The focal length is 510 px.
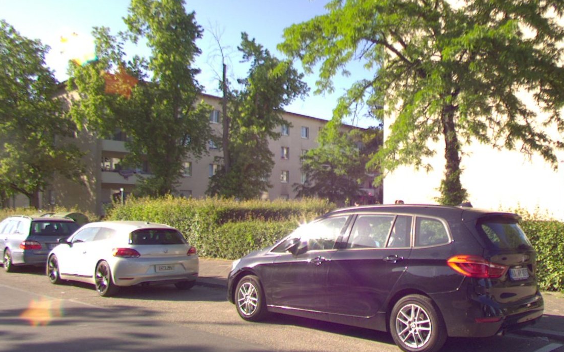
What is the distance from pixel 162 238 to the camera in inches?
387

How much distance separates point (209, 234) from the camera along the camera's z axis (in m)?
16.2

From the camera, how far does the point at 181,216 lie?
17.2 meters

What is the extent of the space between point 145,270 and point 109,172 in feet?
131

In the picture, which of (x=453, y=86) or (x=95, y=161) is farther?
(x=95, y=161)

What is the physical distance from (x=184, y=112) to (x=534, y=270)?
131 ft

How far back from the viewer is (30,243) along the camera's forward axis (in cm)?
1358

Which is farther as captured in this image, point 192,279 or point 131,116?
point 131,116

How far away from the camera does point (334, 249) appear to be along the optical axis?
20.1 feet

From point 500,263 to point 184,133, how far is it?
39378 mm

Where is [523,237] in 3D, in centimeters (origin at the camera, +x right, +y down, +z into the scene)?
(261, 65, 519)

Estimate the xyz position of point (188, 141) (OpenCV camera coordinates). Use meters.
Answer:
(-7.49, -2.69, 42.99)

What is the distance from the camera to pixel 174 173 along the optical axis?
3924cm

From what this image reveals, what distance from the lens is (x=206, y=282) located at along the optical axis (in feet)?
37.3

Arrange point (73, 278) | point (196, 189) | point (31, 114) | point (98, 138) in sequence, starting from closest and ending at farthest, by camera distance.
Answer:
point (73, 278), point (98, 138), point (31, 114), point (196, 189)

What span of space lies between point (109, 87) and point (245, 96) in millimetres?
9545

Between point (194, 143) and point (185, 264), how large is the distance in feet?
117

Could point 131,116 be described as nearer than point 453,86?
No

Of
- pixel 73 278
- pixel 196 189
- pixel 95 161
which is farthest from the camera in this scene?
pixel 196 189

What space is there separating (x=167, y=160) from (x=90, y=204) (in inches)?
407

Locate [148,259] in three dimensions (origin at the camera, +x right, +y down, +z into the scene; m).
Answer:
(-2.39, 1.49, 9.58)

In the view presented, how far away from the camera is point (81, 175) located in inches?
1672

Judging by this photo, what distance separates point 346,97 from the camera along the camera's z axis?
15596mm
